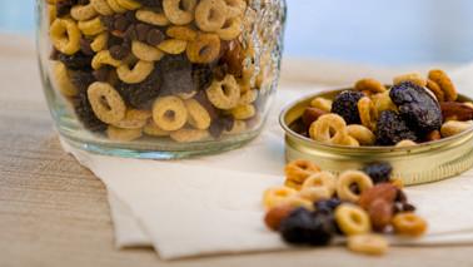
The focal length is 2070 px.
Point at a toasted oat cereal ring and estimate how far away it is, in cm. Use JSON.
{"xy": [106, 103], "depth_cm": 68.9}
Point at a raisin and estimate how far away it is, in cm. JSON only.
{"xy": [305, 228], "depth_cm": 62.5}
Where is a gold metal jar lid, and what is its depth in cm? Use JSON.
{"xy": [399, 158], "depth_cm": 66.9}
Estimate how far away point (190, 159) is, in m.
0.70
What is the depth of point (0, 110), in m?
0.76
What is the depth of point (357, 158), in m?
0.67
